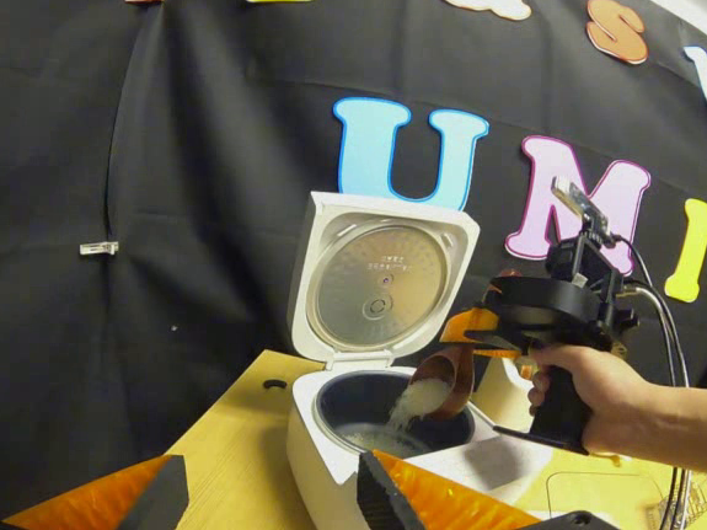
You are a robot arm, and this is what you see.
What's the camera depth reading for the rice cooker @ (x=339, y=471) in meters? 0.334
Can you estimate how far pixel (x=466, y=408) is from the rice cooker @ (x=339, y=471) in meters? 0.209
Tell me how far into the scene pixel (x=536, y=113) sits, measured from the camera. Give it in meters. 0.753
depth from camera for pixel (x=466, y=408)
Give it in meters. 0.468
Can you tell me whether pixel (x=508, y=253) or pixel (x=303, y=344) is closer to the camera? pixel (x=303, y=344)
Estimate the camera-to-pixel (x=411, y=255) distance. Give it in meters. 0.499
